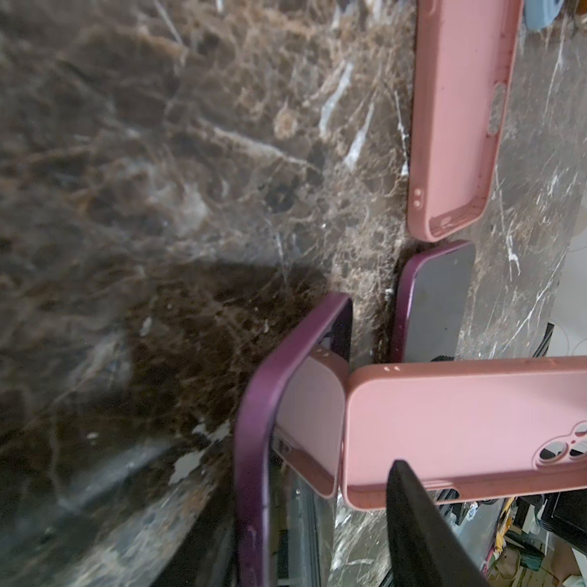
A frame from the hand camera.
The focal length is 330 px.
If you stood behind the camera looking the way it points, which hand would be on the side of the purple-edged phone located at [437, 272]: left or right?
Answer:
right
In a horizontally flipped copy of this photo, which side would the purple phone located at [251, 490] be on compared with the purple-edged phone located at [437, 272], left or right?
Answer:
right
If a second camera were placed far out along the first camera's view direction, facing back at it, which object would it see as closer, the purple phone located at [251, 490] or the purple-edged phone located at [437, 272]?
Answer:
the purple-edged phone
